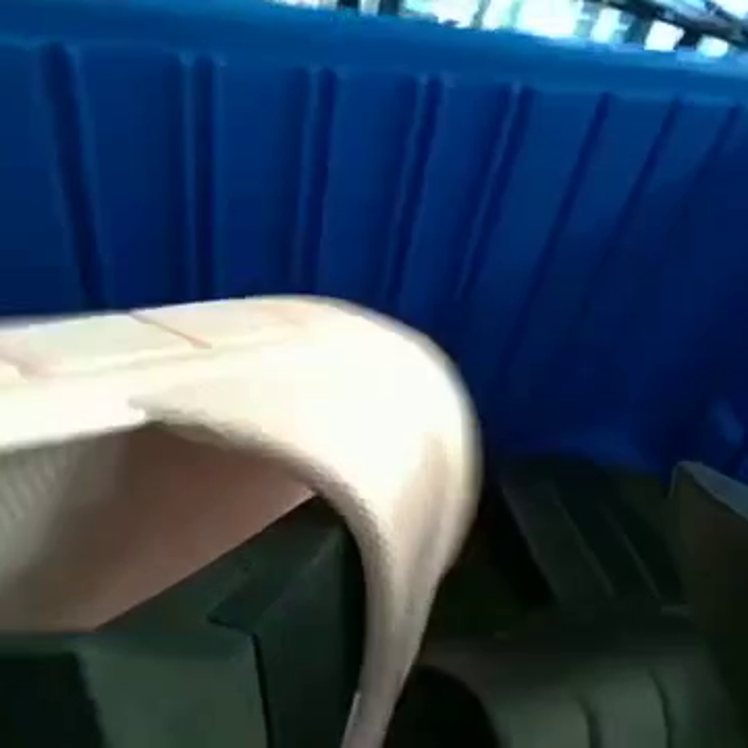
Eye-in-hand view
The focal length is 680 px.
Operator: Which direction, left or right, do you sweep the pink slide seen at (223, 424) to get it farther from the gripper, as the camera sees it?
Robot: left
Operator: If a pan meant to centre the bin seen at (717, 281) went the wrong way, which edge of the view would the bin seen at (717, 281) drift toward, right or left?
Robot: right
